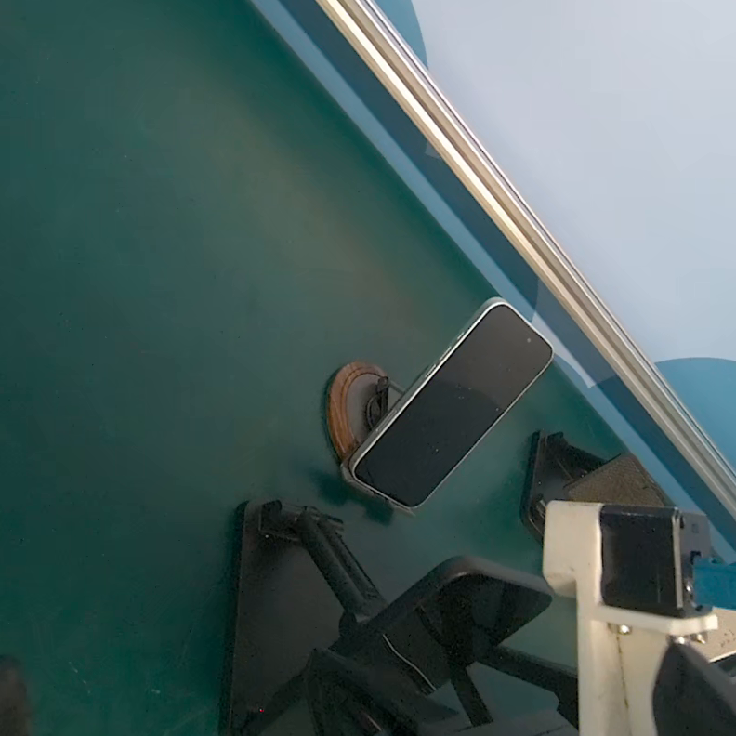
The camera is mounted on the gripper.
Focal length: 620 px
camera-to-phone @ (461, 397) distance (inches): 15.6
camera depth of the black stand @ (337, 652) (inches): 10.1
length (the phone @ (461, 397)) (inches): 5.7
